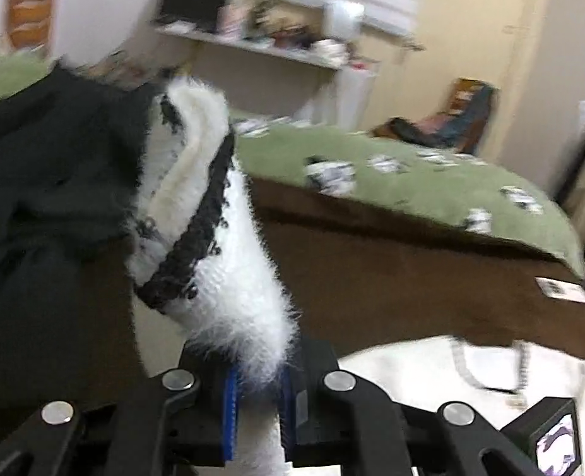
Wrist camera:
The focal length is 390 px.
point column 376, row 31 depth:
1940 mm
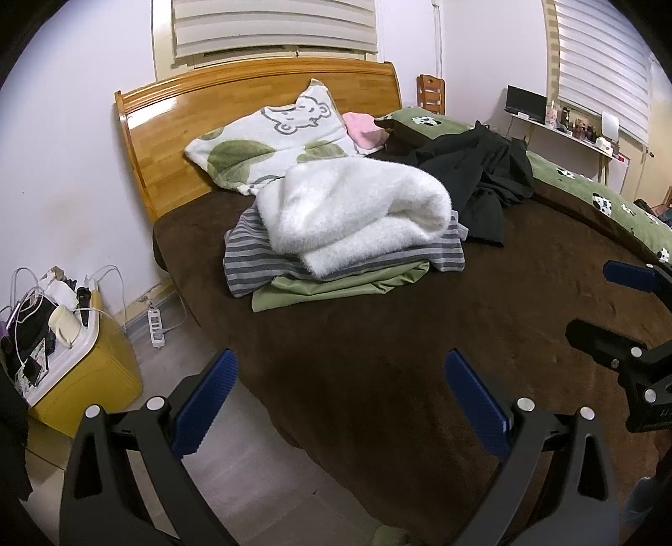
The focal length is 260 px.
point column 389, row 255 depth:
374 mm
